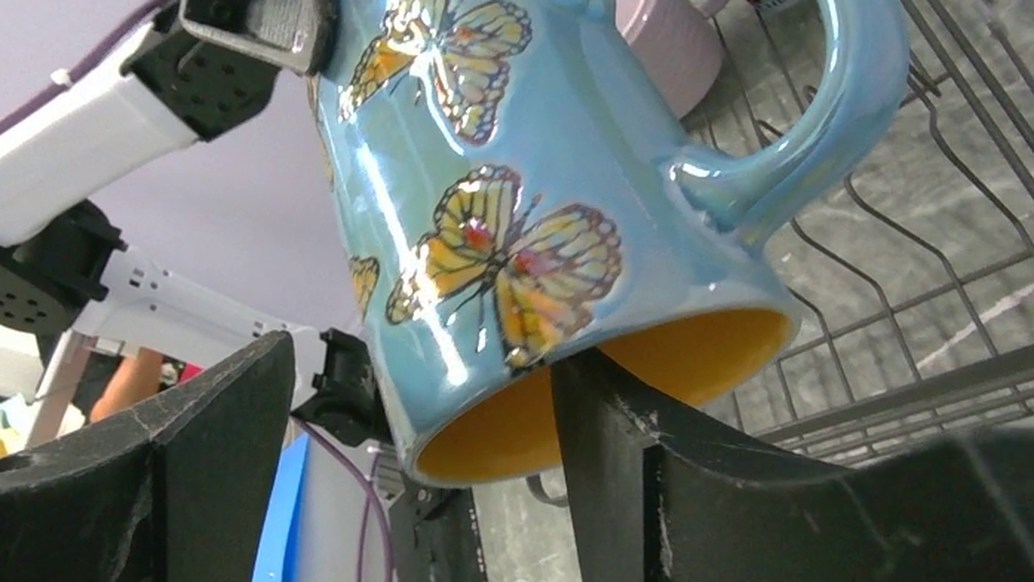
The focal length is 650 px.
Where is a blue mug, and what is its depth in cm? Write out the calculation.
Pixel: (555, 230)
Edge pixels: (342, 237), (895, 109)
Size in the image = sqrt((895 - 342)^2 + (237 - 109)^2) = 568 px
Real size: about 10.4 cm
Depth = focal length * real size / size in the image = 650 * 10.4 / 568 = 11.9 cm
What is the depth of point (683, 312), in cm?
10.2
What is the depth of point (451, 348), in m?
0.113
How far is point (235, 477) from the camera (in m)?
0.106
